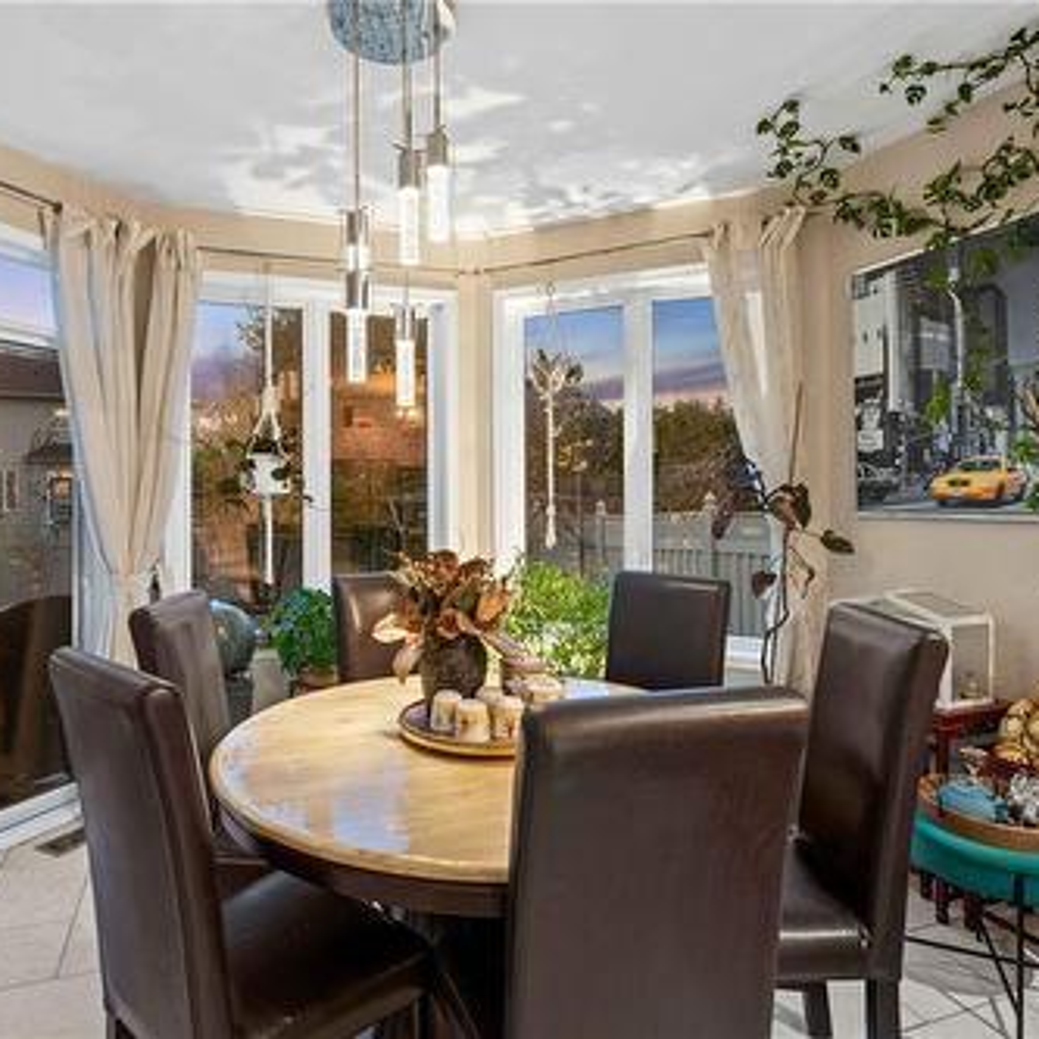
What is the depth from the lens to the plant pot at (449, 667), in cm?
202.0
